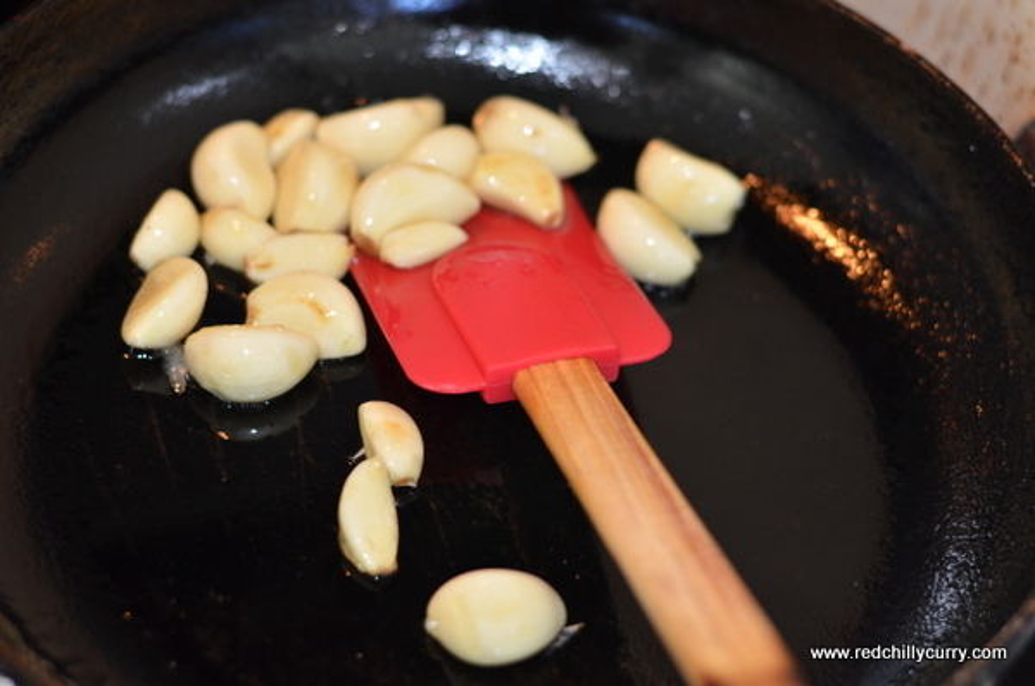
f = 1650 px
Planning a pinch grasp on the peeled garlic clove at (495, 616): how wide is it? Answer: Close to 18 mm.
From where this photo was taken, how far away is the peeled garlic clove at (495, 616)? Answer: 313 mm.
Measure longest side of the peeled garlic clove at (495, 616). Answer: 27 mm.
